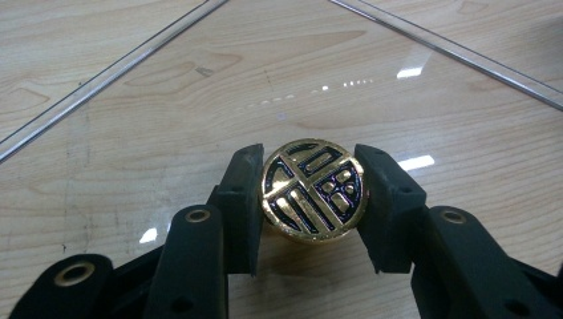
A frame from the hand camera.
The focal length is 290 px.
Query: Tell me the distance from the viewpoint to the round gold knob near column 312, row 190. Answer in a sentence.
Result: The camera's distance to the round gold knob near column 312, row 190 comes out to 0.073 metres.
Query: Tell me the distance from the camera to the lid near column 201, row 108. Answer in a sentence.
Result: From the lens, the lid near column 201, row 108 is about 0.141 metres away.
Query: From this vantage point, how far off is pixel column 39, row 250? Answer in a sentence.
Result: From where the picture was taken, pixel column 39, row 250 is about 0.110 metres away.
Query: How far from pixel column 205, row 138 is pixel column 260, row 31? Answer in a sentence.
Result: The segment joining pixel column 260, row 31 and pixel column 205, row 138 has a length of 0.077 metres.
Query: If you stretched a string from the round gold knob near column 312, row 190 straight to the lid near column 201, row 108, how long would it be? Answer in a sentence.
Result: The round gold knob near column 312, row 190 and the lid near column 201, row 108 are 0.089 metres apart.
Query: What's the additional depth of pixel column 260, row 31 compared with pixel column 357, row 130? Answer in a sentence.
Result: Pixel column 260, row 31 is more remote from the camera than pixel column 357, row 130 by 0.032 metres.
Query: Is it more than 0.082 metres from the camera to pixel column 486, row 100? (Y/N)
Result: Y
